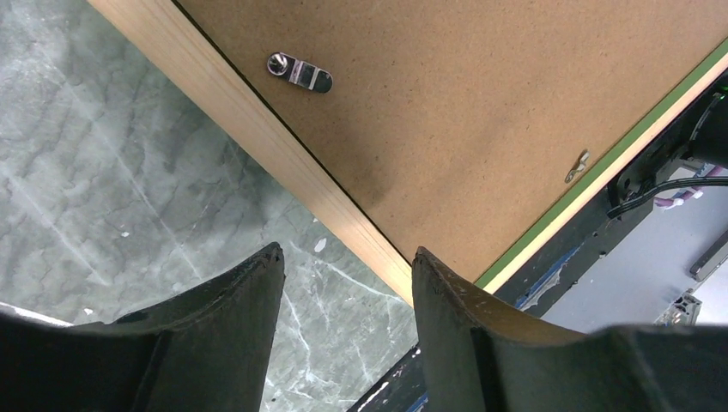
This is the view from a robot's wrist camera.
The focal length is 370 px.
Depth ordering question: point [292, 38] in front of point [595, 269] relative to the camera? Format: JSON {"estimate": true}
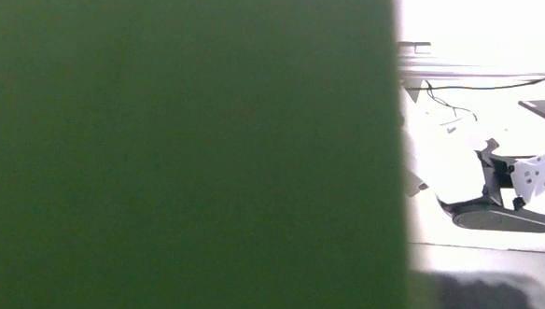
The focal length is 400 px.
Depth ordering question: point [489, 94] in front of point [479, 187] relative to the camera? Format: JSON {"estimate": false}
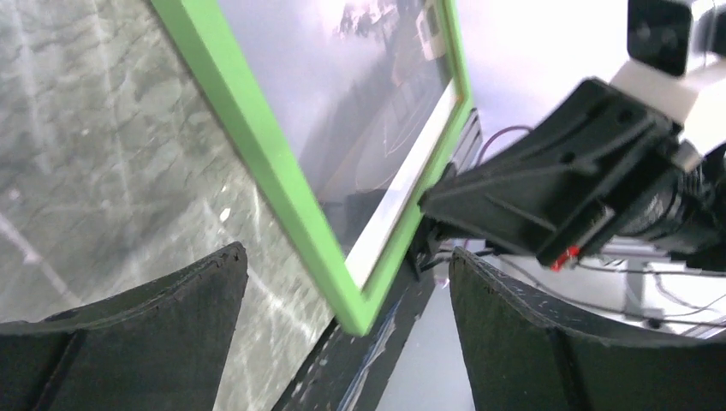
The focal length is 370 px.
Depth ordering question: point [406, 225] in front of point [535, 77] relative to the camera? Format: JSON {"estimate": true}
